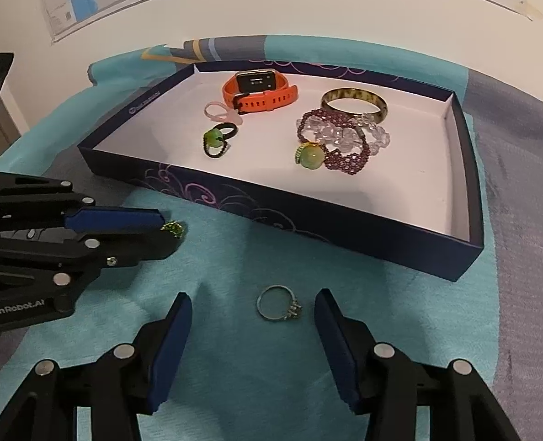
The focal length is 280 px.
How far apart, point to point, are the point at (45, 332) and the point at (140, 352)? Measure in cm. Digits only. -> 11.4
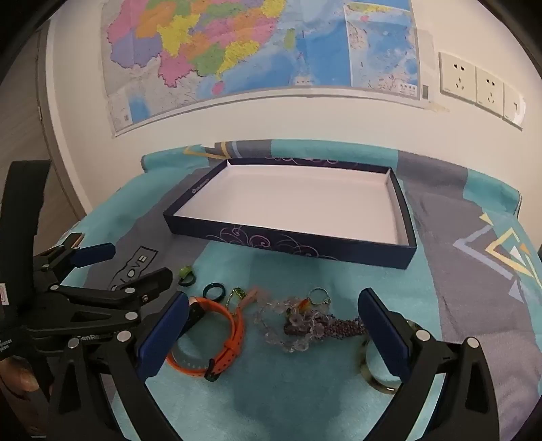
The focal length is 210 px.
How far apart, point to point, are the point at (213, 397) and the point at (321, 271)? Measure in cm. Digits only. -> 14.6
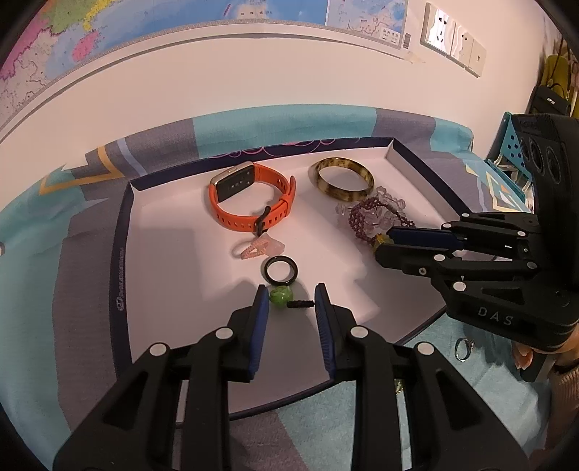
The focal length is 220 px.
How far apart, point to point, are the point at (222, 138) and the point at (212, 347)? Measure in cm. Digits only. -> 22.3
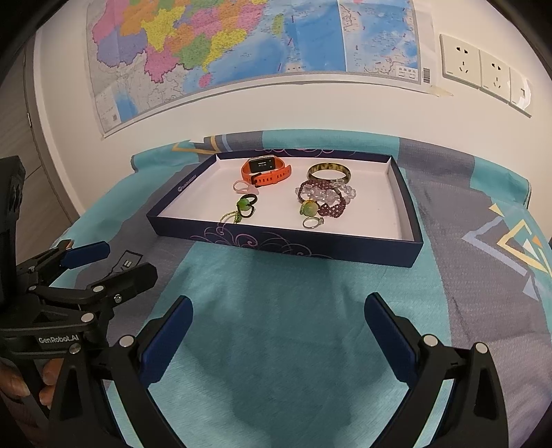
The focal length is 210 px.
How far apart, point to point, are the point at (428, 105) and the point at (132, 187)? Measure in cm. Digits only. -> 63.0
